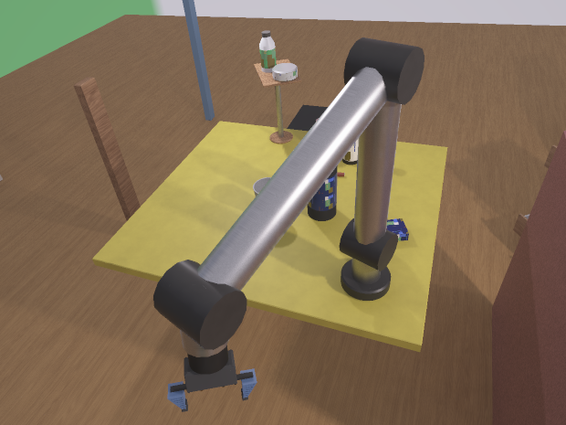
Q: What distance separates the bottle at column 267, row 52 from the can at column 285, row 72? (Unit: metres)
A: 0.11 m
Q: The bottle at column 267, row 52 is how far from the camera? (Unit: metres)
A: 1.45 m
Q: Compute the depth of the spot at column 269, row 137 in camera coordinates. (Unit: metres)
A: 1.67 m
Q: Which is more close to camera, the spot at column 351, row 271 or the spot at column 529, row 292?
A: The spot at column 351, row 271
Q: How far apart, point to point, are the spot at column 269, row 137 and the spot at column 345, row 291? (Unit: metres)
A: 0.80 m
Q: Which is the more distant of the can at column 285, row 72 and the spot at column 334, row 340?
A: The spot at column 334, row 340
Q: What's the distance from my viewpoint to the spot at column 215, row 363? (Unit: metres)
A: 0.64 m
